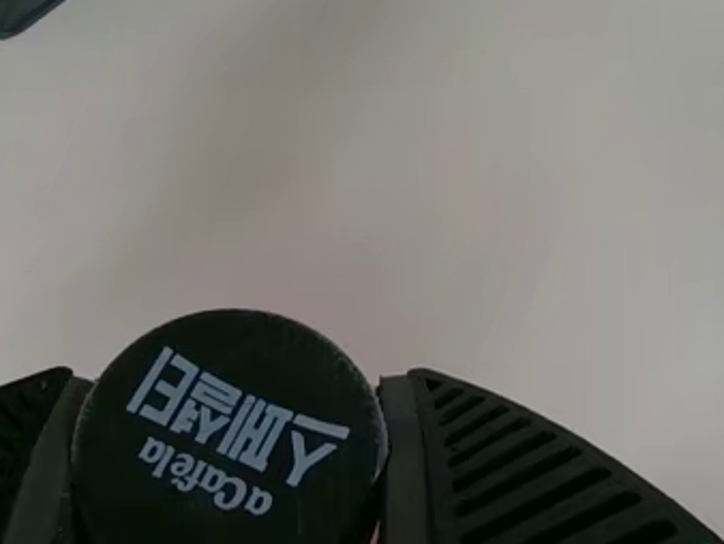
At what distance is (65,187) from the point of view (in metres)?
0.367

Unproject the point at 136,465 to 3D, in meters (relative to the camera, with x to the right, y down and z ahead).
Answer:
(-0.028, 0.024, 0.100)

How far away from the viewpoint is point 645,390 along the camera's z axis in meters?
0.324

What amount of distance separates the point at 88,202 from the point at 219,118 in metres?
0.074

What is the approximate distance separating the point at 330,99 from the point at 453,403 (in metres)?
0.304

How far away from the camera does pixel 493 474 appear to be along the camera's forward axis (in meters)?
0.099

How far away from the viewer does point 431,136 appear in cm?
39.1

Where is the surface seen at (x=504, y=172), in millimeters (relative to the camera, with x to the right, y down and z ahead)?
(63, -44, 380)

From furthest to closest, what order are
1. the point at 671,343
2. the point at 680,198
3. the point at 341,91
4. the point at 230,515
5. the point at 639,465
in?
the point at 341,91 > the point at 680,198 > the point at 671,343 > the point at 639,465 > the point at 230,515

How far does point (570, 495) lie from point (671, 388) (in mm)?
249

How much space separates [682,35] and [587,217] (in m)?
0.129

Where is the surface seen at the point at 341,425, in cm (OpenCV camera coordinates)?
(-0.3, 1.9, 10.5)

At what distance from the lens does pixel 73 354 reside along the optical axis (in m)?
0.322

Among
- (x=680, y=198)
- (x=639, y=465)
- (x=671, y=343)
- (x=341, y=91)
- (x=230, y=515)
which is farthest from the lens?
(x=341, y=91)

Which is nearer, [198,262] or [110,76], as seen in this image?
[198,262]

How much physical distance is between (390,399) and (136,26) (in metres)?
0.360

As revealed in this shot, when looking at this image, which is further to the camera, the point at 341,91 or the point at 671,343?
the point at 341,91

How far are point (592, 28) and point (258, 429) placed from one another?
38.1 cm

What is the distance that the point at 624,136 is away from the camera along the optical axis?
0.394 m

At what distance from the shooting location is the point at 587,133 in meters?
0.395

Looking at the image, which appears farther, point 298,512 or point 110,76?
point 110,76

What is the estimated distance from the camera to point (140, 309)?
0.334 metres

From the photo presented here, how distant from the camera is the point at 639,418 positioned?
31.7 centimetres
